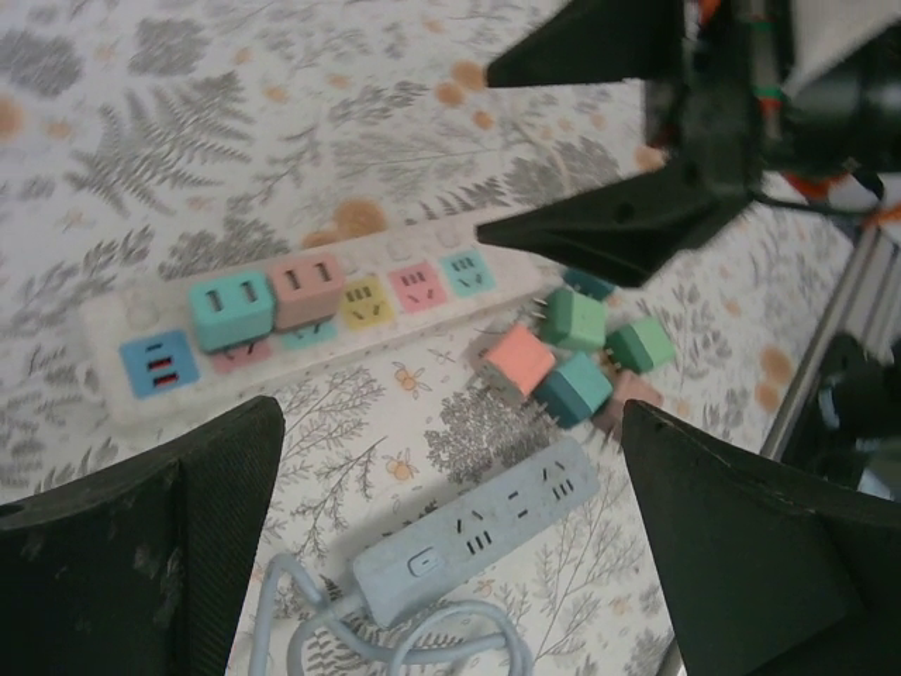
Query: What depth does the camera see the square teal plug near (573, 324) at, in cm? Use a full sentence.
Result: The square teal plug near (573, 324) has a depth from the camera of 42.4 centimeters.
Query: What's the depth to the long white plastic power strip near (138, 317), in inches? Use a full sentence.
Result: From the lens, the long white plastic power strip near (138, 317) is about 12.3 inches away.
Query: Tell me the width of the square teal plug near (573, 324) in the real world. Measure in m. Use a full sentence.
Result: The physical width of the square teal plug near (573, 324) comes out to 0.049 meters.
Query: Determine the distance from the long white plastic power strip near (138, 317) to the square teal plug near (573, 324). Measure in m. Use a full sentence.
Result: Between the long white plastic power strip near (138, 317) and the square teal plug near (573, 324), the distance is 0.295 meters.
